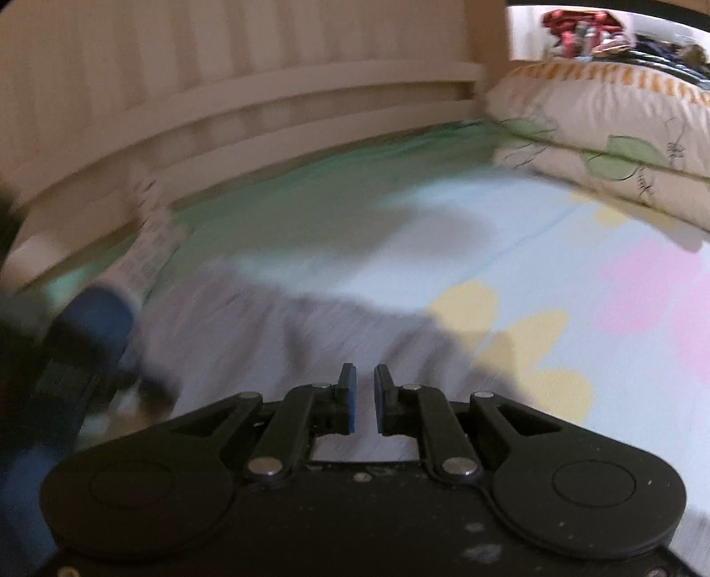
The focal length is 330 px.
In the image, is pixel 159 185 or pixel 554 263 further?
pixel 159 185

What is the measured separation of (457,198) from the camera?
543mm

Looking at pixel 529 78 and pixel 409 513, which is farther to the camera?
pixel 529 78

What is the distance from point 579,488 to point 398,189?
62.0 cm

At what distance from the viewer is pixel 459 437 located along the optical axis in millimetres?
66

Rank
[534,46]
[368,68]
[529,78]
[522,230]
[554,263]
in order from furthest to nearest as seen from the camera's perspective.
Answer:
[534,46] → [368,68] → [529,78] → [522,230] → [554,263]

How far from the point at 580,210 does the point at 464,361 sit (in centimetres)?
39.5

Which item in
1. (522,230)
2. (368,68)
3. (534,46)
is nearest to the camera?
(522,230)

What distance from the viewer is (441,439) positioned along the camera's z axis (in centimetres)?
6.6

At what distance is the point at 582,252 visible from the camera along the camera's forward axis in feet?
1.177

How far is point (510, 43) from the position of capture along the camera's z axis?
2.664 feet

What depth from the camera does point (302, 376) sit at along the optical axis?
264mm

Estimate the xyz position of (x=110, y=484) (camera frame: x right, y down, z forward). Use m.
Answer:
(-0.049, 0.036, 0.042)

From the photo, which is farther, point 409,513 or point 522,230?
point 522,230

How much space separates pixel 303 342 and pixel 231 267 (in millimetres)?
206

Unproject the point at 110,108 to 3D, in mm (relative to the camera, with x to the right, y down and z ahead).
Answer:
(-542, -409, 460)

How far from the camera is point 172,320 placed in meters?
0.344

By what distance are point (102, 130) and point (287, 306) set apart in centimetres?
57.2

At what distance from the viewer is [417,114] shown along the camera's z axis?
32.77 inches

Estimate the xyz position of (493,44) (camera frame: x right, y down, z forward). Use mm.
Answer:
(464, -921, 863)

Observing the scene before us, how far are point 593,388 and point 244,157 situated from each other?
72.3 centimetres

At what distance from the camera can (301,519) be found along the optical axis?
0.147 ft

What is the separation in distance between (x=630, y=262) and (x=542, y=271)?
0.468 feet
